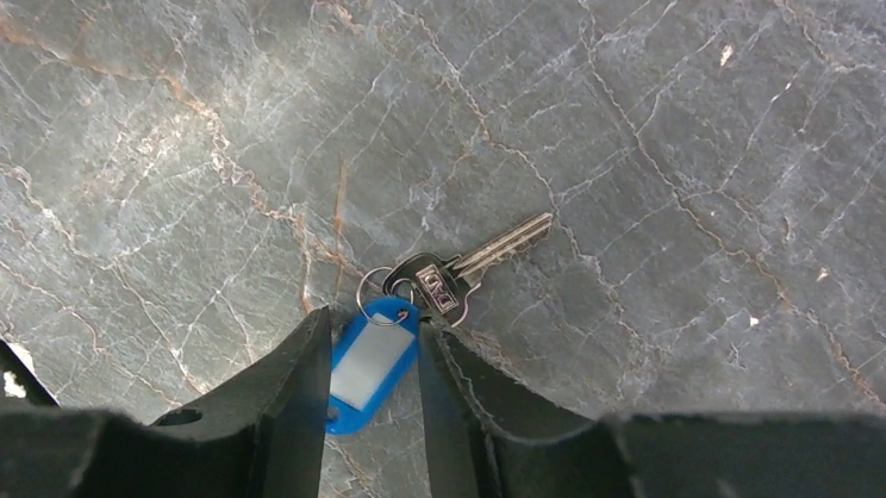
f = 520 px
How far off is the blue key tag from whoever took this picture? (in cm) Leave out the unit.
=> 15.6
